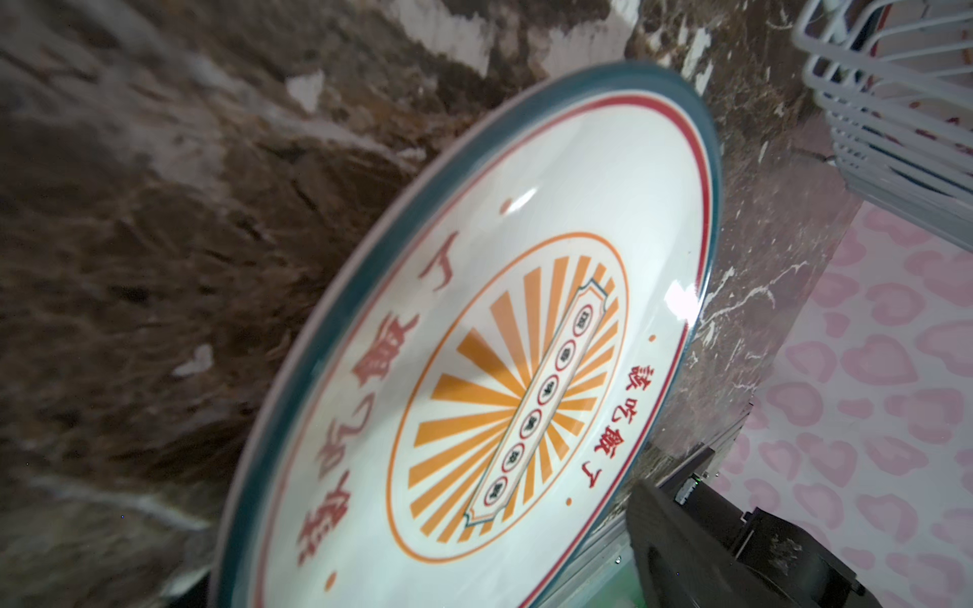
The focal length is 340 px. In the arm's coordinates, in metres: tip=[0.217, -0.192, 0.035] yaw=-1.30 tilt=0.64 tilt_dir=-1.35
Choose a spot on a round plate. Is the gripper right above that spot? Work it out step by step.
Round plate: at (471, 385)
Where the gripper would land: (448, 458)
Gap right in the picture ≈ 0.009 m
Gap up in the picture ≈ 0.022 m
Picture right, in the arm's axes = (cos(yaw), sin(yaw)) = (cos(-1.30), sin(-1.30)) = (0.267, -0.964)
Picture up, in the arm's axes = (-sin(yaw), cos(yaw)) = (0.964, 0.267)
Move = gap right × picture right + gap up × picture up = 0.009 × (0.267, -0.964) + 0.022 × (0.964, 0.267) = (0.024, -0.003) m
Target = tip + move = (0.217, -0.192) + (0.024, -0.003) = (0.241, -0.195) m
Length of the move = √(0.024² + (-0.003)²) = 0.024 m
Lined up (within 0.02 m)? 0.024 ≥ 0.02, so no
